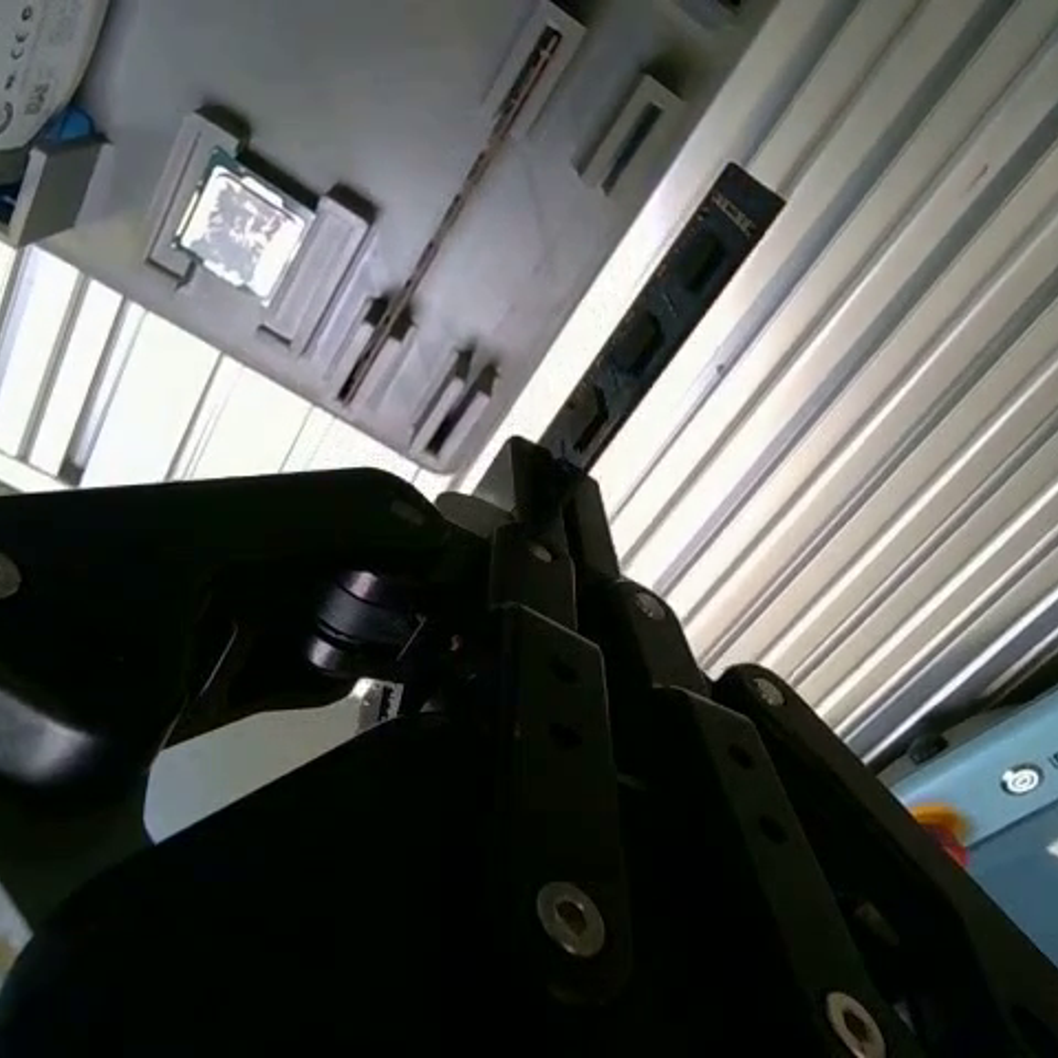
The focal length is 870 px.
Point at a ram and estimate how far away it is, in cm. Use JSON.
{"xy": [666, 309], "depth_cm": 13.8}
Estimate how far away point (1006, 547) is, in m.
0.35
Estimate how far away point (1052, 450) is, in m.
0.33
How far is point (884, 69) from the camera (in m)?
0.27
